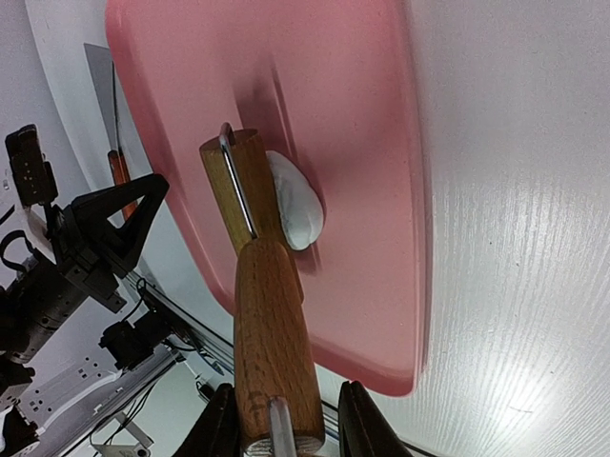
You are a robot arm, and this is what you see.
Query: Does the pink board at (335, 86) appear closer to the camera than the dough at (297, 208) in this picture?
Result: yes
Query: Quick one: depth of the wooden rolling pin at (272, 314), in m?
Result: 0.104 meters
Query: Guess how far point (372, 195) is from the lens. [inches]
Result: 5.3 inches
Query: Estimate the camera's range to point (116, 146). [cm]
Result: 29.8 centimeters
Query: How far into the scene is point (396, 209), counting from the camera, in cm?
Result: 13.1 centimeters
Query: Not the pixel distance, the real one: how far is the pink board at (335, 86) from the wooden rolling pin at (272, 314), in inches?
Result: 3.4 inches
